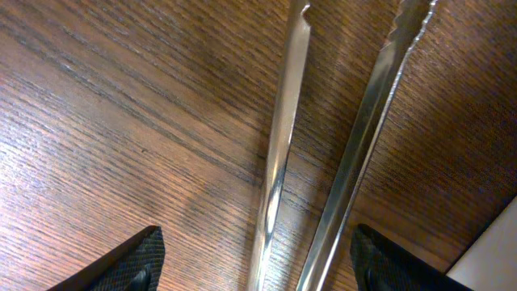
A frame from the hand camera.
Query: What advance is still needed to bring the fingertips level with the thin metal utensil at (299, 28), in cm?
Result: 2.8 centimetres
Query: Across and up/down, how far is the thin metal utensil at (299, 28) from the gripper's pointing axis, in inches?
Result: right by 0.6 inches, up by 2.7 inches
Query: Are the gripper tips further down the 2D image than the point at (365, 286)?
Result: no
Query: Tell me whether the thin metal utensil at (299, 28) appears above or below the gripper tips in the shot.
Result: above
